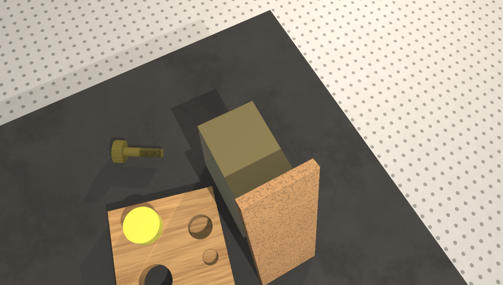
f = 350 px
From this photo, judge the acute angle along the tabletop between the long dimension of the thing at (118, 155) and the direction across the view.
1°.
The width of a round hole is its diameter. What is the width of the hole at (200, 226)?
2.8 centimetres.
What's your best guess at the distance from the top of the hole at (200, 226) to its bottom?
2.2 centimetres.
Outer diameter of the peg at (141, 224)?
3.9 centimetres.
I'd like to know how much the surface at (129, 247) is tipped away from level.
0°.
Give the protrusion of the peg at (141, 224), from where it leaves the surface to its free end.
2.1 centimetres.
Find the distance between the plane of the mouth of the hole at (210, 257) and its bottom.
0.8 centimetres.
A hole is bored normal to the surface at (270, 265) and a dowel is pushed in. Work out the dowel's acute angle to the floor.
21°.
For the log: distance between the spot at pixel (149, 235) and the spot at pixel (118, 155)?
11.3 centimetres.
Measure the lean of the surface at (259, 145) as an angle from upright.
90°.
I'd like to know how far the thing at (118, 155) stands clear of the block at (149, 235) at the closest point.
5.5 centimetres.
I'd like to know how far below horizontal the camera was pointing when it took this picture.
69°.
